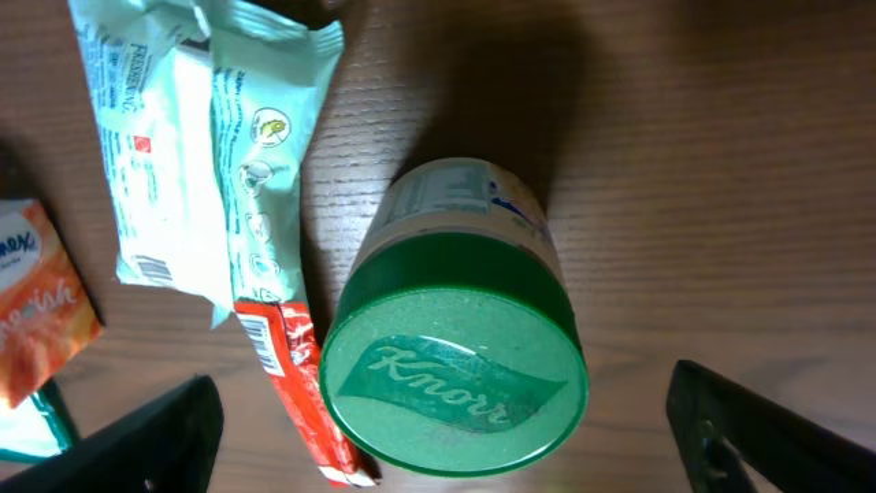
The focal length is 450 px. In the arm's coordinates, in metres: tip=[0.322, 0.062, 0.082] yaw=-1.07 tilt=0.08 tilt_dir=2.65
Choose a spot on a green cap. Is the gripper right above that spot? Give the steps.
Green cap: at (455, 374)
Where the gripper would land: (436, 374)
Offset right in the image ≈ 0.004 m
Offset up in the image ≈ 0.000 m
Image right, in the arm's axes = (cos(yaw), sin(yaw)) = (cos(-1.07), sin(-1.07)) = (0.480, -0.877)
Image up, in the arm's axes = (-sin(yaw), cos(yaw)) = (0.877, 0.480)
Move = offset right × image right + offset up × image up = 0.004 × (0.480, -0.877) + 0.000 × (0.877, 0.480) = (0.002, -0.004) m
Goal = tip + move = (0.322, 0.062) + (0.002, -0.004) = (0.324, 0.058) m
Length of the move = √(0.002² + (-0.004)²) = 0.004 m
Lined up (within 0.02 m)? 0.004 < 0.02, so yes
